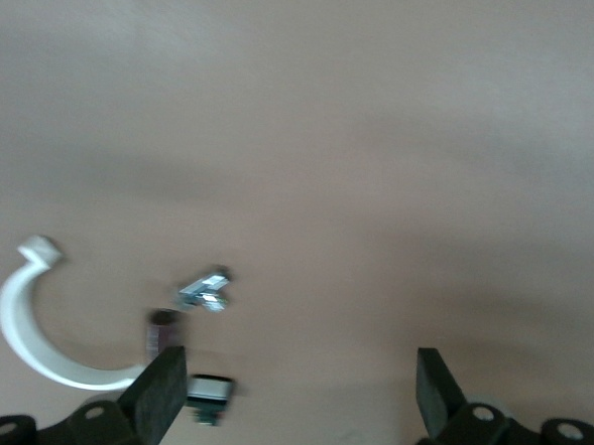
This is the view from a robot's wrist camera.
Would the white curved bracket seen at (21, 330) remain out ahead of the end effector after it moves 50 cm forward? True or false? False
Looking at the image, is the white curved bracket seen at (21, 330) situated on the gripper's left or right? Left
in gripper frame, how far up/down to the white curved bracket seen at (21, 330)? 7.4 cm down
